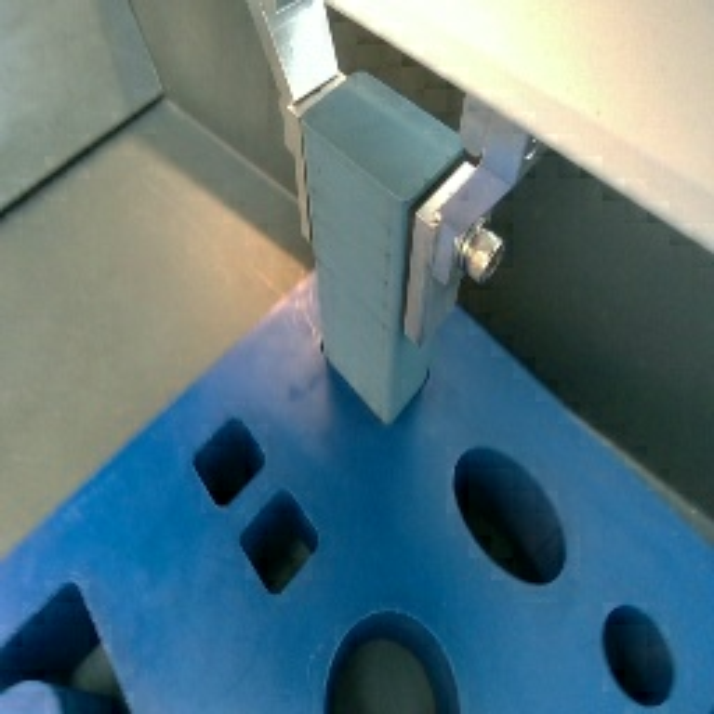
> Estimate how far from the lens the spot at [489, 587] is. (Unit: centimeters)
Approximately 15.0 cm
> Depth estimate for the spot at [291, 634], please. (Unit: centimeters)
Approximately 14.5 cm
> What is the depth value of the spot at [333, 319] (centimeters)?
Approximately 16.1 cm
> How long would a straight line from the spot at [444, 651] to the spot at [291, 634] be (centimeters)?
Approximately 5.1 cm
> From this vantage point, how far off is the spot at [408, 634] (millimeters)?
Approximately 165 mm
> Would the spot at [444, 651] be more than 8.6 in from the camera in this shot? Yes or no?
No
